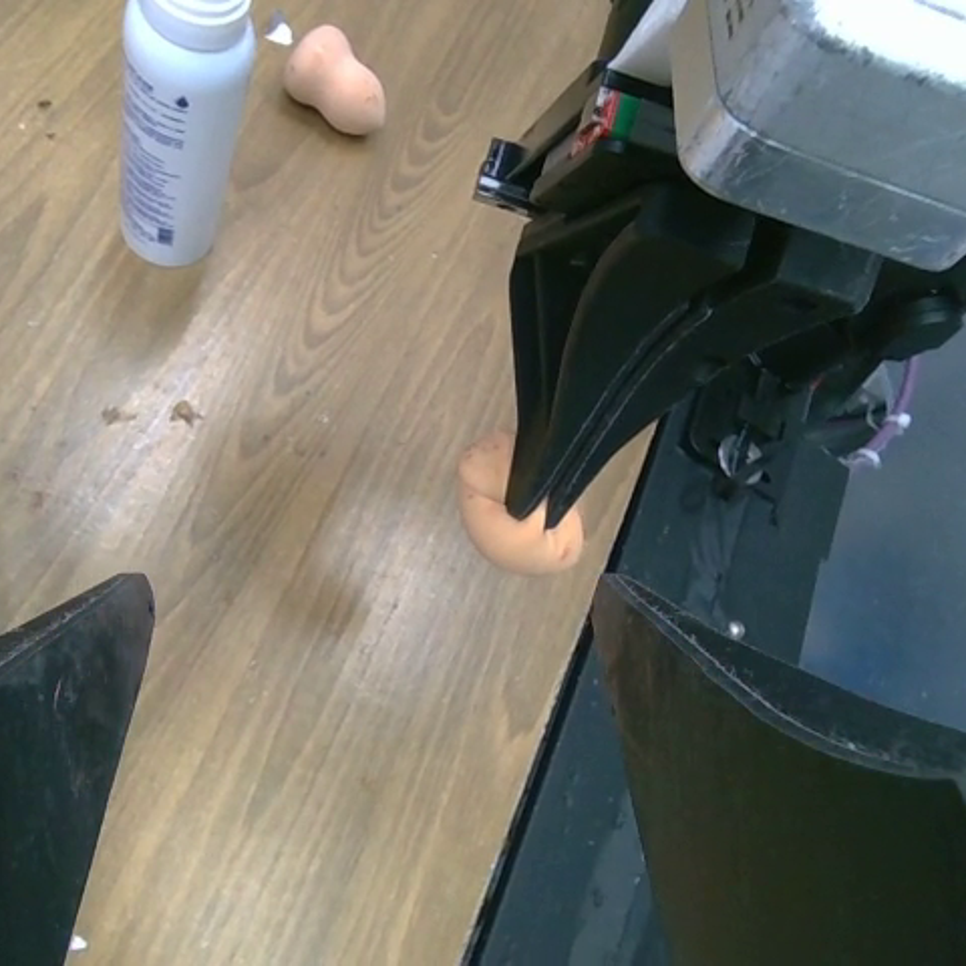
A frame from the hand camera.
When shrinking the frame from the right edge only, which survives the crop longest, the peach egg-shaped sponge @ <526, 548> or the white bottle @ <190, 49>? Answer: The white bottle
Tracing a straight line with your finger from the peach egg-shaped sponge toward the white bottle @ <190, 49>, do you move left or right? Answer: Left
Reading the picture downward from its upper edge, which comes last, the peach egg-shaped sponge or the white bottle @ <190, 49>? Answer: The peach egg-shaped sponge
